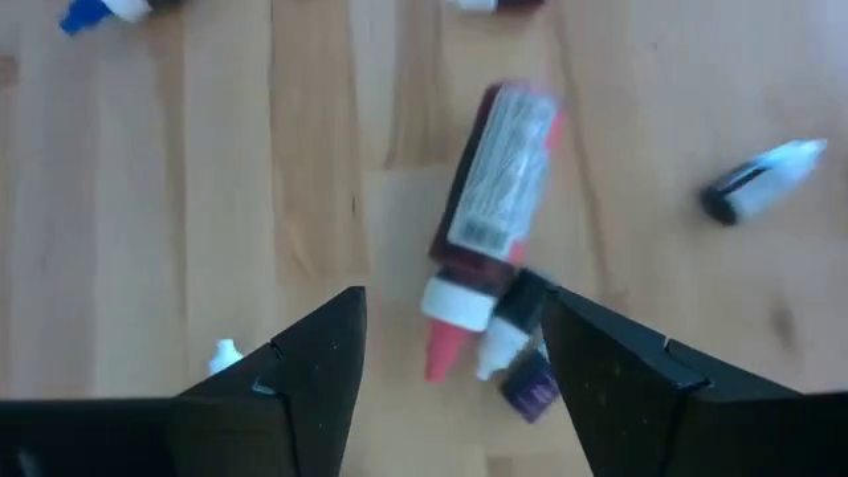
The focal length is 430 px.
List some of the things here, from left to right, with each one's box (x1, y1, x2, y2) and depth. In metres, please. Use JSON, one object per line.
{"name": "dark red glue bottle", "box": [421, 82, 562, 382], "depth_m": 0.160}
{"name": "clear bottle with black cap", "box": [477, 269, 551, 380], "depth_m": 0.170}
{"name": "white plastic nozzle", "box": [477, 317, 531, 380], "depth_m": 0.170}
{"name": "small dark purple bottle", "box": [501, 343, 560, 423], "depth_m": 0.166}
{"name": "small black white bottle", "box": [700, 139, 827, 225], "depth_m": 0.167}
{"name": "white plastic nozzle", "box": [763, 139, 828, 180], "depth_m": 0.171}

